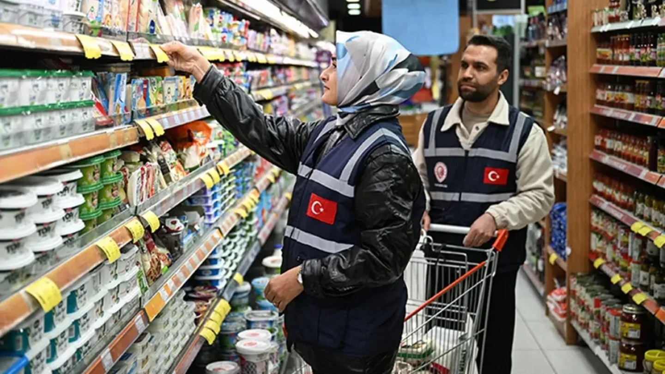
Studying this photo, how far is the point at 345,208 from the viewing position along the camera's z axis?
7.73 feet

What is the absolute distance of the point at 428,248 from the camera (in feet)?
11.9

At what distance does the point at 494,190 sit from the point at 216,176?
4.39 ft

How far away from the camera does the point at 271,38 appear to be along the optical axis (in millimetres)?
6004

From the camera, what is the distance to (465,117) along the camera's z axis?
3.76 meters

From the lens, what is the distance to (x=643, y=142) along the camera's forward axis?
4086mm

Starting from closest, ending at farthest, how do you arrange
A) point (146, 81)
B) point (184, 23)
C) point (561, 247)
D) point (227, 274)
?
point (146, 81) → point (184, 23) → point (227, 274) → point (561, 247)

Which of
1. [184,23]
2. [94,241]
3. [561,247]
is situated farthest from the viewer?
[561,247]

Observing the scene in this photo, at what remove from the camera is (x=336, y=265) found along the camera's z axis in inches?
90.4

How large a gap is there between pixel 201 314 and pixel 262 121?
4.06ft

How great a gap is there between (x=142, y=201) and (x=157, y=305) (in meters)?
0.37

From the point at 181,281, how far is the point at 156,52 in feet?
3.01

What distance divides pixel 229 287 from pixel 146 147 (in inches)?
51.7

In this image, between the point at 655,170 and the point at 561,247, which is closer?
the point at 655,170

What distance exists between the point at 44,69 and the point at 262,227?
3.50 metres

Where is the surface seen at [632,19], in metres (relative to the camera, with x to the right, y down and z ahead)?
(1.67, -0.93, 4.21)

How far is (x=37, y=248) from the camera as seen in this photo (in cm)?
179

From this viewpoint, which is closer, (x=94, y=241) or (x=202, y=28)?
(x=94, y=241)

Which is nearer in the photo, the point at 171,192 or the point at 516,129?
the point at 171,192

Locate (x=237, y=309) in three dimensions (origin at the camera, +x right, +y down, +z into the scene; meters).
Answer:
(-0.57, 0.73, 4.53)

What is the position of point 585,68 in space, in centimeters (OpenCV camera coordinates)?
(165, -77, 494)

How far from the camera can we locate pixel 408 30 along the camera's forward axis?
26.9 feet

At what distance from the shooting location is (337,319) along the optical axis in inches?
94.4
